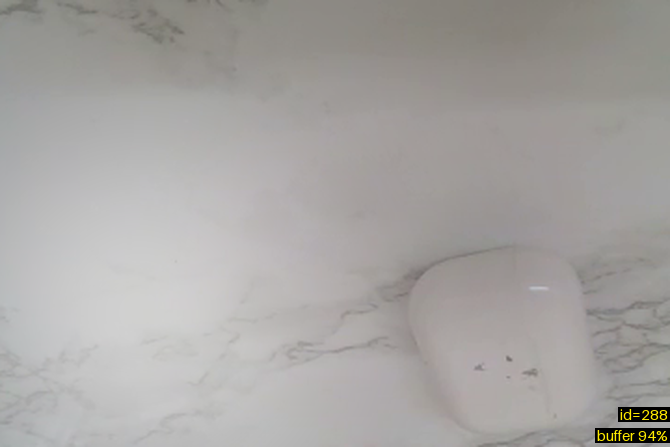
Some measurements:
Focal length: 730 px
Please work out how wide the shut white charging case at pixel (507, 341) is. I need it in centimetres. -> I'd say 4.4 cm.
